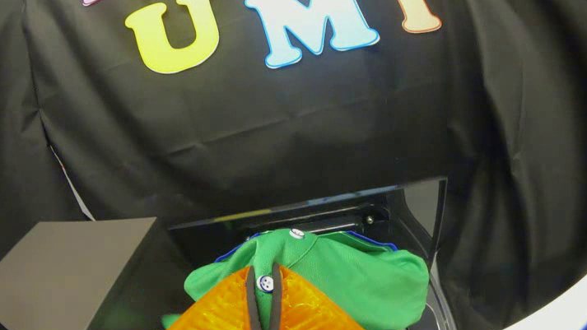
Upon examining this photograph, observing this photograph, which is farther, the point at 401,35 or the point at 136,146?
the point at 136,146

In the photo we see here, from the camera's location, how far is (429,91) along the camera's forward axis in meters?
0.809

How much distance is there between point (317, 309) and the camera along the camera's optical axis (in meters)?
0.095

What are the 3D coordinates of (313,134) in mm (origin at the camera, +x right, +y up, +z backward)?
(66, 114, -878)

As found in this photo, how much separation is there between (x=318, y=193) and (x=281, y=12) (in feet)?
2.368

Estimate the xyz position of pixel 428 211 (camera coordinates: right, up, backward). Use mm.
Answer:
(173, -67, -310)

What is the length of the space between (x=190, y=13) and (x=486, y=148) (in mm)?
1173

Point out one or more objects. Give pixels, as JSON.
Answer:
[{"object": "green shirt", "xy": [370, 278]}]

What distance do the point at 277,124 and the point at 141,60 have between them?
1.823ft

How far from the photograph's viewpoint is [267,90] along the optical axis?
0.832m

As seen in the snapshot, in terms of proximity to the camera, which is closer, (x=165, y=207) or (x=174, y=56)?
(x=174, y=56)

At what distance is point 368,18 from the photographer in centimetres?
70.8

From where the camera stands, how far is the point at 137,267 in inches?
10.66

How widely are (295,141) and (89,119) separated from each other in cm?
77.6

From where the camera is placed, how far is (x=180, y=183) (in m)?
0.953

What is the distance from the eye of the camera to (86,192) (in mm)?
845

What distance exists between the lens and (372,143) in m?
0.887

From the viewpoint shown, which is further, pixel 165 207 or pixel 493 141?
pixel 165 207
